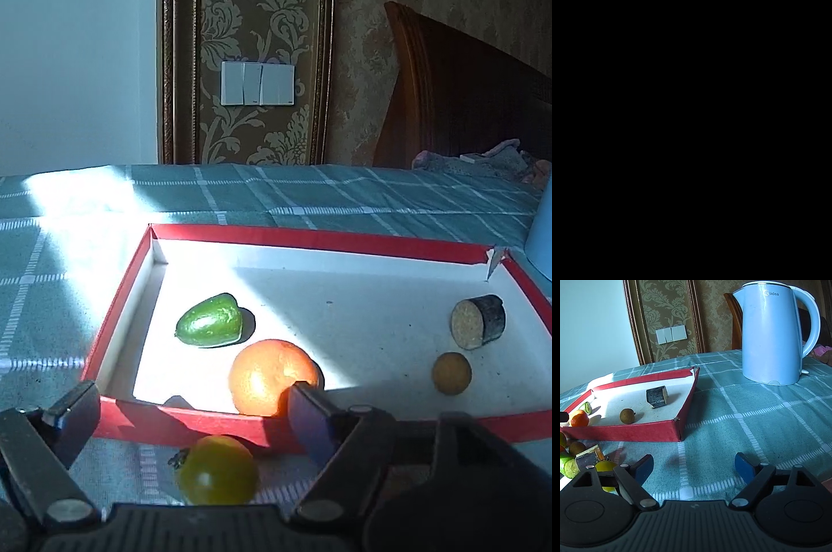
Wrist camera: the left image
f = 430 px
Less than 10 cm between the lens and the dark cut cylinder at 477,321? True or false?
False
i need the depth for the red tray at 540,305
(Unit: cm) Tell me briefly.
The estimated depth of the red tray at 540,305 from the camera is 30.1 cm.
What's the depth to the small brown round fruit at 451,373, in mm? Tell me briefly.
The small brown round fruit at 451,373 is at a depth of 238 mm.
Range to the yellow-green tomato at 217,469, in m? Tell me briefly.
The distance from the camera to the yellow-green tomato at 217,469 is 0.157 m.
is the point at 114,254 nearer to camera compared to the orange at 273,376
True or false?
False
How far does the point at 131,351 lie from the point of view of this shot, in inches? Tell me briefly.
Relative to the camera, the point at 131,351 sits at a depth of 9.7 in.
